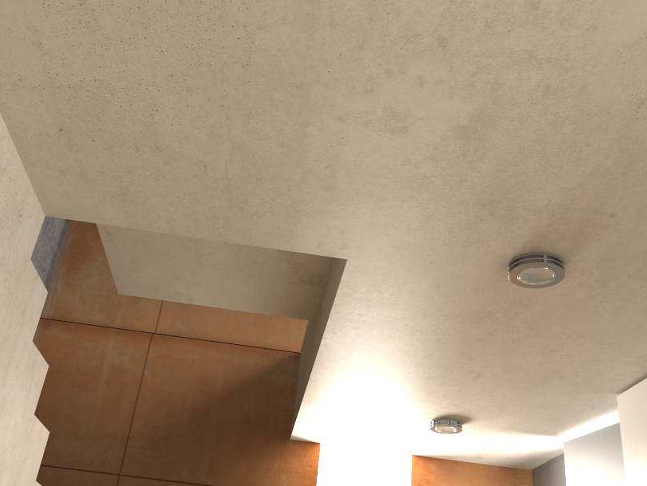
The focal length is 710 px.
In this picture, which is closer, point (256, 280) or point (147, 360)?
point (256, 280)

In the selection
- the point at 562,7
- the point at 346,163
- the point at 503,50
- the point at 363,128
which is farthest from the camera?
the point at 346,163

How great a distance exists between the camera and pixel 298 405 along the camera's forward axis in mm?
4139

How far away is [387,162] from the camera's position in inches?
73.9

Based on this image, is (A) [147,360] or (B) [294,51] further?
(A) [147,360]

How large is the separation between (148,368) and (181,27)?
137 inches

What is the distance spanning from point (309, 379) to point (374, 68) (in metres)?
2.18

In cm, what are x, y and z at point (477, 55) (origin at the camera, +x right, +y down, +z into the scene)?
(33, -40, 151)

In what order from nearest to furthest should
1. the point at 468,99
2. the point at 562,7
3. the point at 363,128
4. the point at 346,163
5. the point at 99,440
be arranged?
the point at 562,7 < the point at 468,99 < the point at 363,128 < the point at 346,163 < the point at 99,440

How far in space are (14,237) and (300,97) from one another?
99 centimetres

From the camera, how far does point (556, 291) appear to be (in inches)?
95.0

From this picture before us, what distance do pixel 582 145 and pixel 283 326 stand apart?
350 centimetres

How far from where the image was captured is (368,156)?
186 cm

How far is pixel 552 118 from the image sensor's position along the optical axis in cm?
166

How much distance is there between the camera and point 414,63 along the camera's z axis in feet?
5.09

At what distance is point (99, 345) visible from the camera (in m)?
4.68

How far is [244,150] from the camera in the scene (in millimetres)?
1892

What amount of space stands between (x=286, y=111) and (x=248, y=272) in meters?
1.55

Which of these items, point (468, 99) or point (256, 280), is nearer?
point (468, 99)

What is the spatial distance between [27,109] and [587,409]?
2.87 m

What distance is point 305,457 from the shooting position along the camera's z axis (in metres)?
4.49

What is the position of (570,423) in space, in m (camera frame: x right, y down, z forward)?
(1.29, 0.94, 3.68)

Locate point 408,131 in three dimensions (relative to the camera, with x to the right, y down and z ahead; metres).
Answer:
(0.21, -0.28, 1.75)
